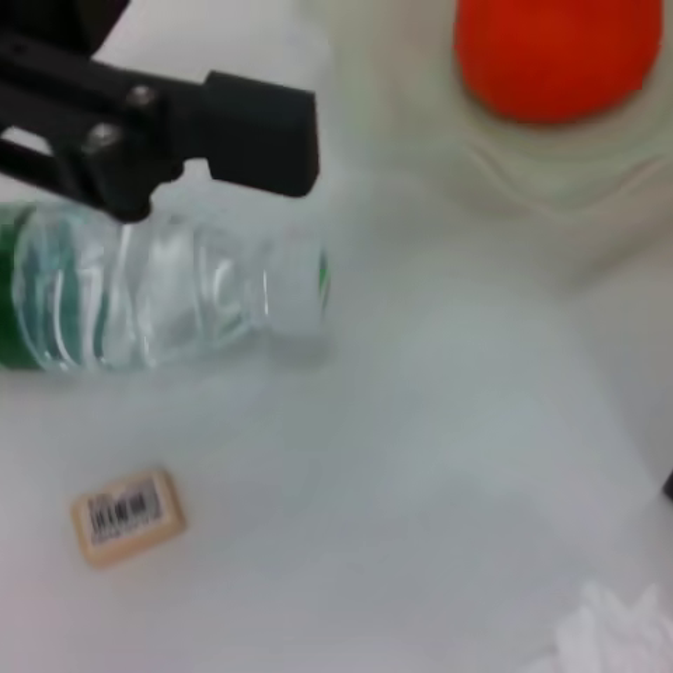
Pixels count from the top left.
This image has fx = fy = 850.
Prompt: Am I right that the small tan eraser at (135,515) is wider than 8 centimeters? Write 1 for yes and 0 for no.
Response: 0

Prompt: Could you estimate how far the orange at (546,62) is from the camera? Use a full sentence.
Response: The orange at (546,62) sits 33.3 centimeters from the camera.

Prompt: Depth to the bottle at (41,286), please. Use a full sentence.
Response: The bottle at (41,286) appears at a camera distance of 27.9 centimeters.

